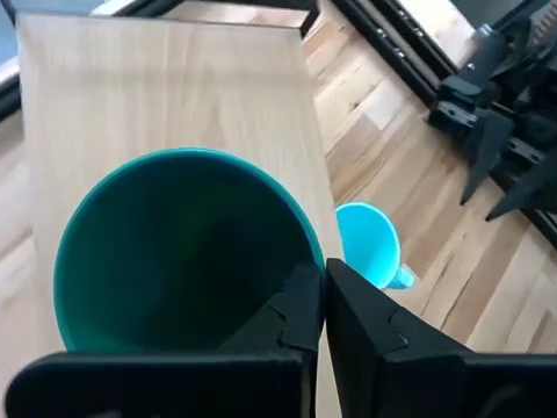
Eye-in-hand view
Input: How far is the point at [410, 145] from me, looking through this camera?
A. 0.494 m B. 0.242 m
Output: A. 0.494 m
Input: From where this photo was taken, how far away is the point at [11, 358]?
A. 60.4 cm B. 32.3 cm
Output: B. 32.3 cm
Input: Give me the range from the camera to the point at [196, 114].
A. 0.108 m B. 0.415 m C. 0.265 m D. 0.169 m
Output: C. 0.265 m
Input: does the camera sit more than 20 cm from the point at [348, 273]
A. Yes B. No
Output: B. No
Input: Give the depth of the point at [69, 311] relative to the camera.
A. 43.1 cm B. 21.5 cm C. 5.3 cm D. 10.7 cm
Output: D. 10.7 cm
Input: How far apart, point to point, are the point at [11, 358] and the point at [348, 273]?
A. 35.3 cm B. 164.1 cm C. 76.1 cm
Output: A. 35.3 cm
